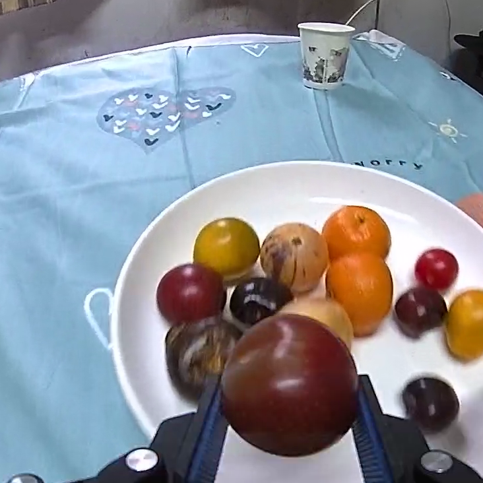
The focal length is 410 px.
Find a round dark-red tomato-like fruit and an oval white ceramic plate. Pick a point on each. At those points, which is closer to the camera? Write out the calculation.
Round dark-red tomato-like fruit: pixel (289, 383), depth ≈ 9.7 cm
Oval white ceramic plate: pixel (155, 264), depth ≈ 23.9 cm
Depths: 9.7 < 23.9
Closer: round dark-red tomato-like fruit
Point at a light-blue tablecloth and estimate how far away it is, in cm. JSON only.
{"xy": [23, 257], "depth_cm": 26.7}
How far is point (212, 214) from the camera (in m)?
0.278
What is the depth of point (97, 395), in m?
0.206
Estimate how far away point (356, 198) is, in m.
0.307
